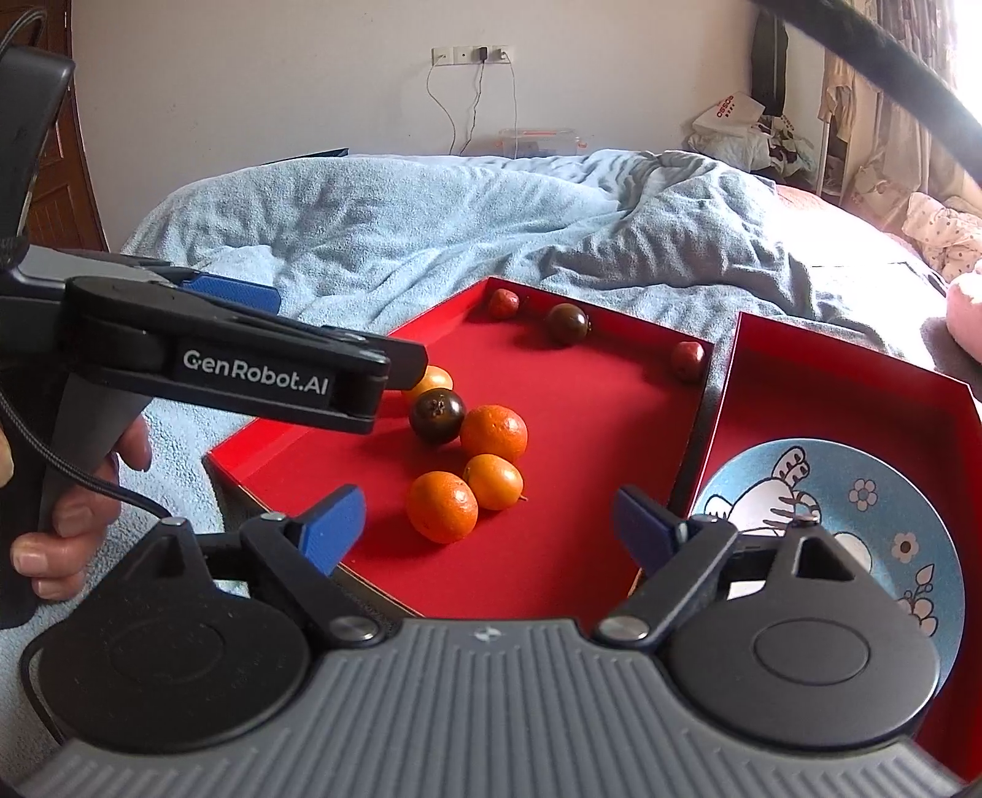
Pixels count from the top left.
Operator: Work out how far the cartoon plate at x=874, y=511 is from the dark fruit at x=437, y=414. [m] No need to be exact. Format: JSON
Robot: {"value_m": 0.30}
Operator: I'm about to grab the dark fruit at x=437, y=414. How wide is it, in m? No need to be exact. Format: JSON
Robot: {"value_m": 0.03}
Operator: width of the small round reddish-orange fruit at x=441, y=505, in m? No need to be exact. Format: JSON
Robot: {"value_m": 0.04}
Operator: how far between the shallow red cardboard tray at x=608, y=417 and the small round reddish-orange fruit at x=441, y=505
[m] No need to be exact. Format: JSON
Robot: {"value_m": 0.16}
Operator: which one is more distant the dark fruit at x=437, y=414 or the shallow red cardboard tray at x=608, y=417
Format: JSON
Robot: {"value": "shallow red cardboard tray"}
